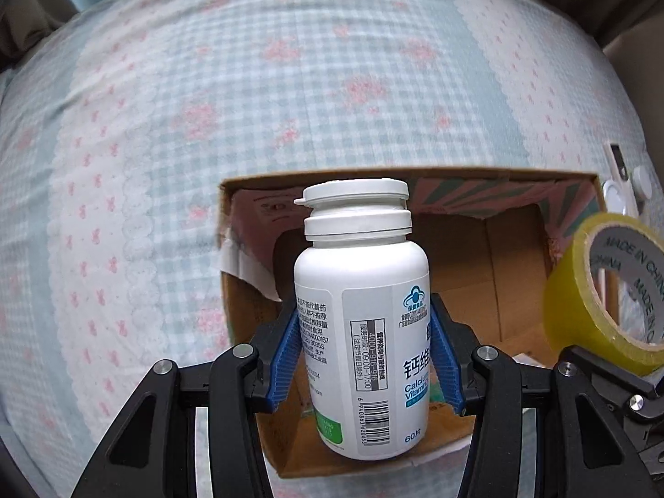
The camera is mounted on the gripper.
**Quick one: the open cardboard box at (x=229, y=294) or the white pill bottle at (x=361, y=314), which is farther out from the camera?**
open cardboard box

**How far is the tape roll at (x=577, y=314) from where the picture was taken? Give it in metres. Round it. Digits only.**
0.10

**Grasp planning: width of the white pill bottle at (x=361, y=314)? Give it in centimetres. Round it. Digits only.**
4

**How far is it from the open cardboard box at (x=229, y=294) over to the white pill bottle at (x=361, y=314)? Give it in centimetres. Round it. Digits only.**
8

